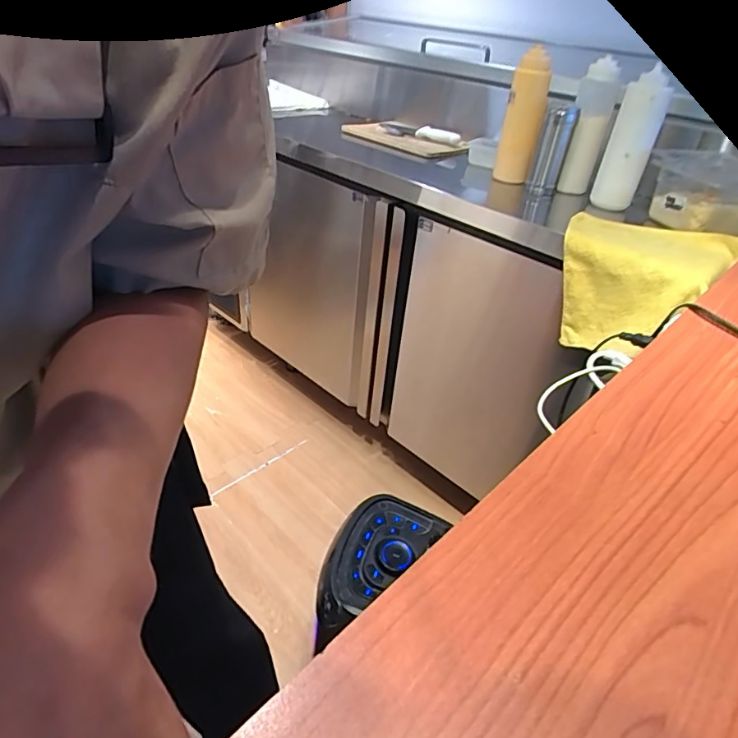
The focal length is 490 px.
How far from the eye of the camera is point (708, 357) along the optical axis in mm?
396

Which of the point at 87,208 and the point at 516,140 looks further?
the point at 516,140

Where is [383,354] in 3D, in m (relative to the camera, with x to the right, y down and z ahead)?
(0.036, -0.036, 1.249)

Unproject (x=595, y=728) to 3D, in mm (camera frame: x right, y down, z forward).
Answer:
(79, 125, 172)

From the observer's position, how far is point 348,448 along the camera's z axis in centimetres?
154.8

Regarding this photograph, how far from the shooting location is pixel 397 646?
189mm

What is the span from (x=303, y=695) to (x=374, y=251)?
1.030 metres

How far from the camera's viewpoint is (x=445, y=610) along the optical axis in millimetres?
202

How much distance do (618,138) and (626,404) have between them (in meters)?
0.755

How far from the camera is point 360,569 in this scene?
0.682m

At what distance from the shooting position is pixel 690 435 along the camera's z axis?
306 millimetres

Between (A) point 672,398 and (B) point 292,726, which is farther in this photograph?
(A) point 672,398

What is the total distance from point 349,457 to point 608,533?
1.305 metres

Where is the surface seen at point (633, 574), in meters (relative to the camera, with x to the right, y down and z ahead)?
(0.121, 0.094, 0.226)

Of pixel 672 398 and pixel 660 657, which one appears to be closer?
pixel 660 657

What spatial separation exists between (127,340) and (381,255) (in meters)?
0.916

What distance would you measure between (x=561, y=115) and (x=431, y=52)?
25.14 inches

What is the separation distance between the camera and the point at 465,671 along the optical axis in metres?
0.184

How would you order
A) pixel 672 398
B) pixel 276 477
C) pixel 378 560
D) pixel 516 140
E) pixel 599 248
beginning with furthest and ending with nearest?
1. pixel 276 477
2. pixel 516 140
3. pixel 599 248
4. pixel 378 560
5. pixel 672 398

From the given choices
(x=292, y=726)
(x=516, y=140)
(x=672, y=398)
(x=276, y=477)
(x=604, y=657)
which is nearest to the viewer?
(x=292, y=726)

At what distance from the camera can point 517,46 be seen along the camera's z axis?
3.630 ft

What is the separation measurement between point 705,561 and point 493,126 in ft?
8.530

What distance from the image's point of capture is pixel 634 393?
1.100 feet
